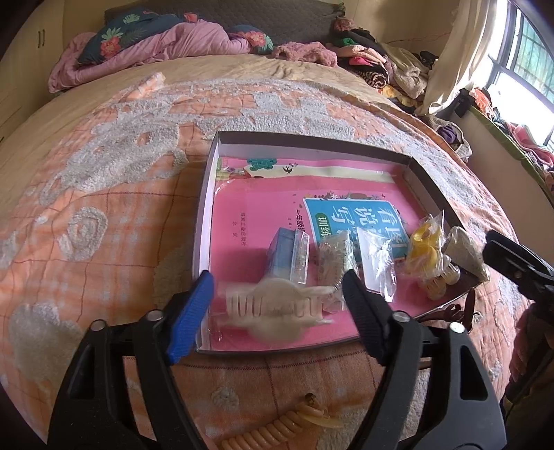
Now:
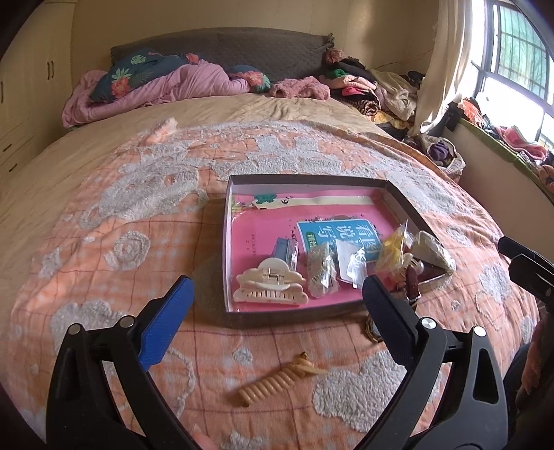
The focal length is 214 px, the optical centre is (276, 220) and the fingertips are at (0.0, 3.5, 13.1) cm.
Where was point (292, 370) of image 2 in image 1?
[293, 421]
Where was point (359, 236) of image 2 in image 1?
[382, 223]
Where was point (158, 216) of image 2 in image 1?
[120, 186]
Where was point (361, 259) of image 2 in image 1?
[388, 257]
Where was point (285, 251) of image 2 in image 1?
[291, 251]
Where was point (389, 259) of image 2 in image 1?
[424, 261]
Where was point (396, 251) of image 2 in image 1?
[432, 251]
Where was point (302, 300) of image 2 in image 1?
[311, 320]
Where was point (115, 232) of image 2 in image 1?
[68, 208]
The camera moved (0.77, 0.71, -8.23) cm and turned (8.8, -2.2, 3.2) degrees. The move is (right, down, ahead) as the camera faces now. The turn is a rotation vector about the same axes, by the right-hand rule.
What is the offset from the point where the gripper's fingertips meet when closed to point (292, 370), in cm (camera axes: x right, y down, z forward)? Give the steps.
Same point in image 1: (293, 421)
Lens distortion: too large to triangulate
Estimated depth ~ 14.9 cm
Right of the camera ~ 1.3 cm
Down from the camera ~ 12.8 cm
From the fingertips = (right, down, depth) - fingertips = (1.3, 12.8, 14.9) - (0.0, 3.5, 13.1) = (1.3, 9.3, 1.8) cm
Between the fingers? no
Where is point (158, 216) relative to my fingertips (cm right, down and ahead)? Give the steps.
Same point in image 1: (120, 186)
Lens distortion: too large to triangulate
Estimated depth ~ 27.9 cm
Right of the camera ~ -17.4 cm
Down from the camera ~ -0.6 cm
From the fingertips = (right, down, depth) - fingertips = (-17.4, -0.6, 27.9) - (0.0, 3.5, 13.1) = (-17.4, -4.1, 14.8) cm
Between the fingers? no
